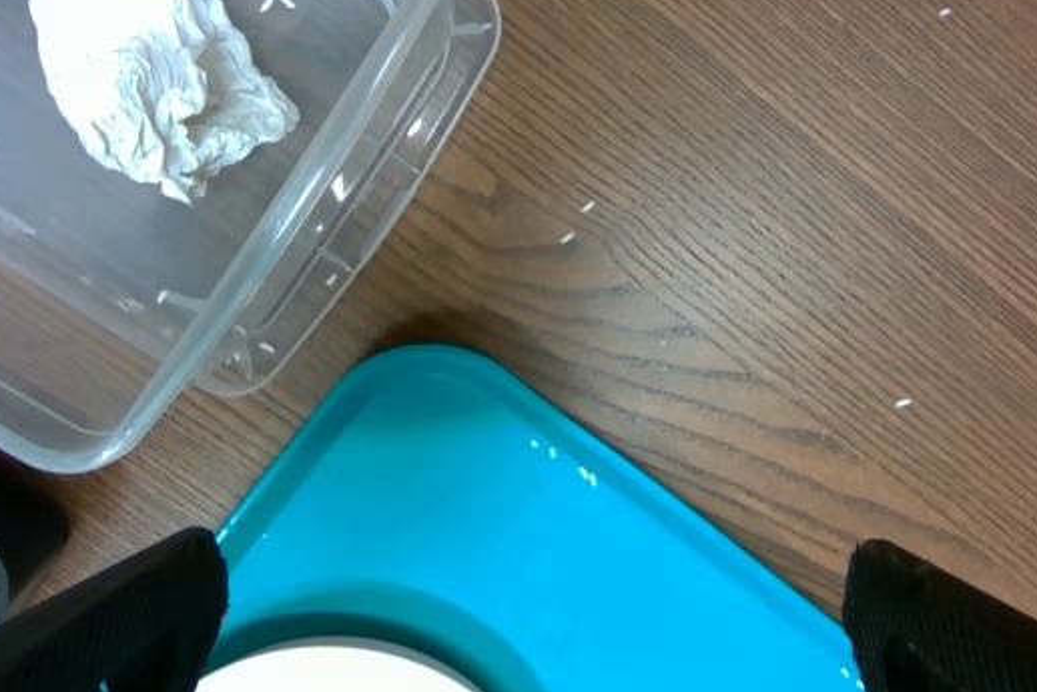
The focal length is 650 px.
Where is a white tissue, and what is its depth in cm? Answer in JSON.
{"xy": [157, 73], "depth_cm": 21.0}
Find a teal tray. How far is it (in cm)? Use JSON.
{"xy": [656, 572], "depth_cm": 28.8}
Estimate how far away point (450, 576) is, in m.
0.283
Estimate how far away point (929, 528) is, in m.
0.294
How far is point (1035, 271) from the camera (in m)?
0.276
